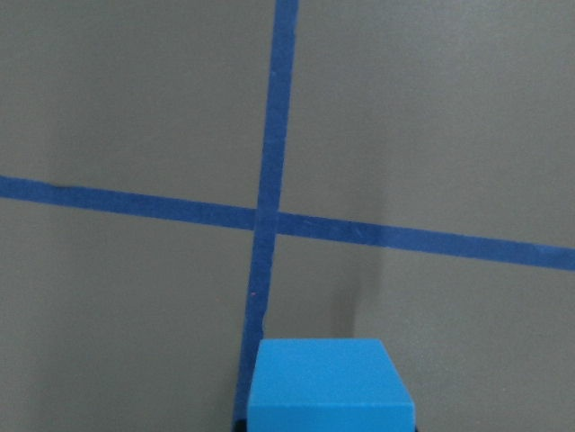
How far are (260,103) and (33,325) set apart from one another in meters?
0.150

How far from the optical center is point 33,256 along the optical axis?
0.194 meters

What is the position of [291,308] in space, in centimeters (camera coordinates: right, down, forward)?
(0.2, 4.4, 19.3)

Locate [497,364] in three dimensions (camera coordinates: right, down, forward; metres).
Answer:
(0.098, 0.070, 0.194)

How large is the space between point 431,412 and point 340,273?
8.0 centimetres

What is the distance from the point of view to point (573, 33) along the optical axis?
0.586ft

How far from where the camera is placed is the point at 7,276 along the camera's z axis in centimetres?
19.6

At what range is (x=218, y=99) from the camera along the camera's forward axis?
185mm

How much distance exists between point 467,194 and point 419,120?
0.040m

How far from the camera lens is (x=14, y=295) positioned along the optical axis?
0.196 meters

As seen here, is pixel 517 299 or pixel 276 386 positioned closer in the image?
pixel 276 386

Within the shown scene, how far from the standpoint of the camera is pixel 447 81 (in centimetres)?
18.2

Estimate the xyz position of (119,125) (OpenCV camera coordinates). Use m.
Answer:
(-0.076, -0.040, 0.187)

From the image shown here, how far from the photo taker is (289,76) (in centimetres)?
18.3

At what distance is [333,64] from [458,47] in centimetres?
5.5

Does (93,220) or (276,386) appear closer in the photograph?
(276,386)

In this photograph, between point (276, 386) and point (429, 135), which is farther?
point (429, 135)

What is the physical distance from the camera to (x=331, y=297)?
0.632 feet

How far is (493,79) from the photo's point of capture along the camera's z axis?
0.181m

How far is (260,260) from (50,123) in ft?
0.374

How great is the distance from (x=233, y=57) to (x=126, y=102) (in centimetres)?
5.2
